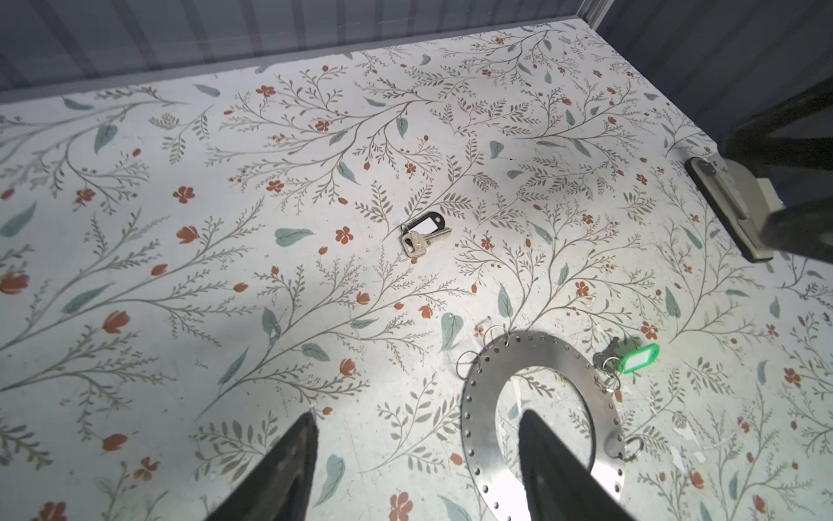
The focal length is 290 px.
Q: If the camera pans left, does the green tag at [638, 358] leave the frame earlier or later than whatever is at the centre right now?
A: earlier
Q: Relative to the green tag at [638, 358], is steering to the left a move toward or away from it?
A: away from
